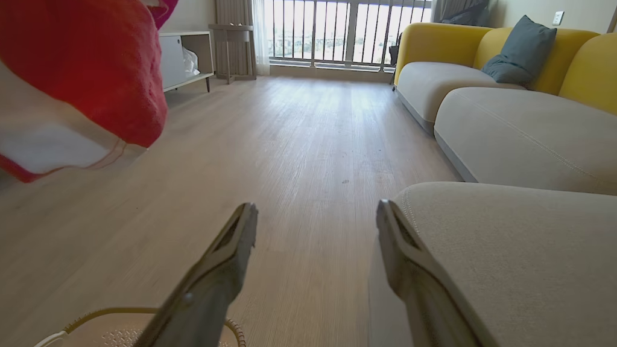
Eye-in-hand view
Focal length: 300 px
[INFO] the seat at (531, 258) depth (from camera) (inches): 13.3
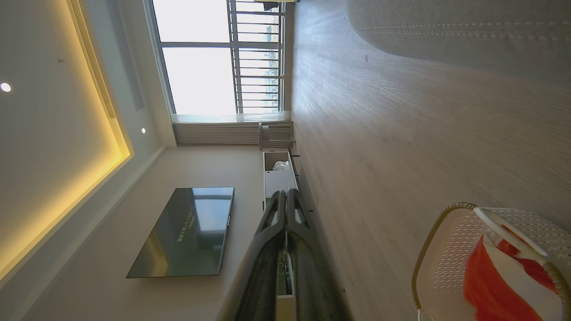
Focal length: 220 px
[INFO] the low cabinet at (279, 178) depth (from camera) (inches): 86.9
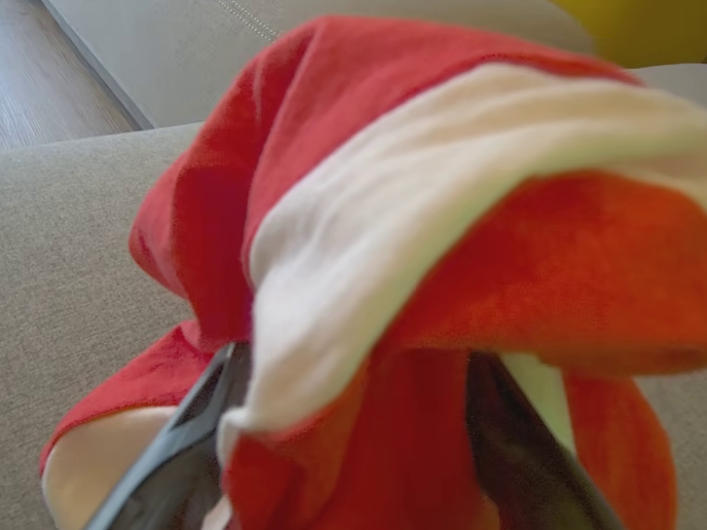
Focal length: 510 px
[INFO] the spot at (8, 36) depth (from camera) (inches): 42.3
